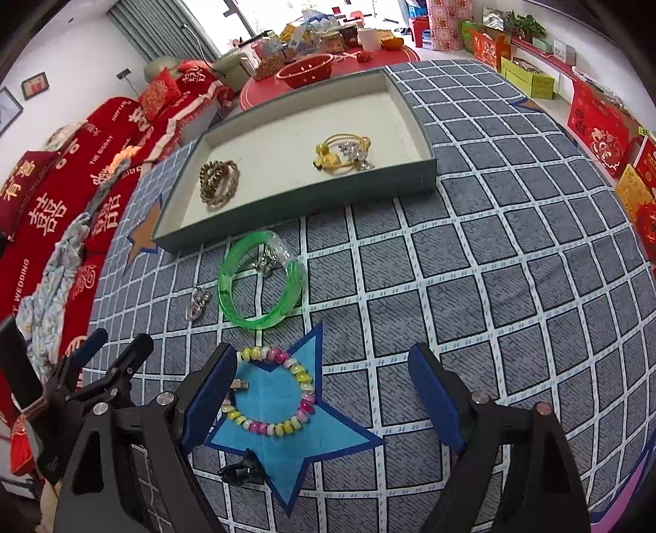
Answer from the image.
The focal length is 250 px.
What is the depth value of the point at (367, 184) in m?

~0.174 meters

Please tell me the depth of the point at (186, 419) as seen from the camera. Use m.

~0.064 meters

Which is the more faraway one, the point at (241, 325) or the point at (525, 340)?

The point at (241, 325)

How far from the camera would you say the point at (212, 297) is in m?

~0.215 meters

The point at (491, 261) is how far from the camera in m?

~0.142 meters

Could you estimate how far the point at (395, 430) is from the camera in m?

~0.125 meters

